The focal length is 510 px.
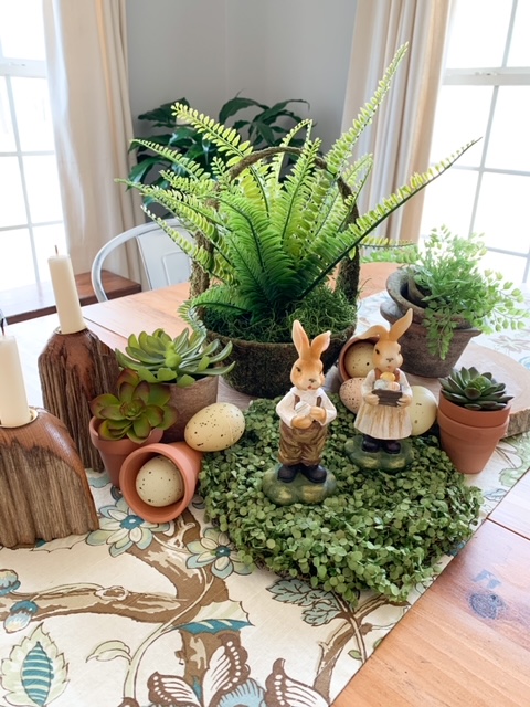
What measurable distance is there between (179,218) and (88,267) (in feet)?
6.12

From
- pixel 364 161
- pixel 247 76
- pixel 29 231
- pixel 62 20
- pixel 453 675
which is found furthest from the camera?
pixel 247 76

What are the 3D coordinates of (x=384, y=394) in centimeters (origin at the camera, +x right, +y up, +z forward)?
(15, -5, 63)

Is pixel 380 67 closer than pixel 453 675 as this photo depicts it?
No

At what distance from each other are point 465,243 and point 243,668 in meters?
0.68

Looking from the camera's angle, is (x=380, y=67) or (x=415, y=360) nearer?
(x=415, y=360)

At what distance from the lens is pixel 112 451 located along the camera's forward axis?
25.6 inches

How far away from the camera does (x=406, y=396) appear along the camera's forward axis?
62 cm

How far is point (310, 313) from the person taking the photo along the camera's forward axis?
2.70 ft

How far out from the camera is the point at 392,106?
2266 millimetres

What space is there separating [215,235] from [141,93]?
7.29 feet

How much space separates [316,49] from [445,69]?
2.33 feet

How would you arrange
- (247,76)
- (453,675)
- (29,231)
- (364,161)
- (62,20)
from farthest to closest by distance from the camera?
(247,76) → (29,231) → (62,20) → (364,161) → (453,675)

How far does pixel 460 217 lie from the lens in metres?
2.55

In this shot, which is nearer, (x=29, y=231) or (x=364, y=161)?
(x=364, y=161)

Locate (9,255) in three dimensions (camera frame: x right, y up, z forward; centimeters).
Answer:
(-122, 47, 246)

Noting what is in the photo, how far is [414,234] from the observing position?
241 cm

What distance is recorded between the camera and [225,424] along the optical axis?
0.67m

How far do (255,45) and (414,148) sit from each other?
1210 mm

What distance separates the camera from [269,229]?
0.73 metres

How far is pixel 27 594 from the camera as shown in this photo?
0.54 m

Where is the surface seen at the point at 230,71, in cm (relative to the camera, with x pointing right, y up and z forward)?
(-20, 161, 293)

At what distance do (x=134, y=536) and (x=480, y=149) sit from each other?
2.44 m
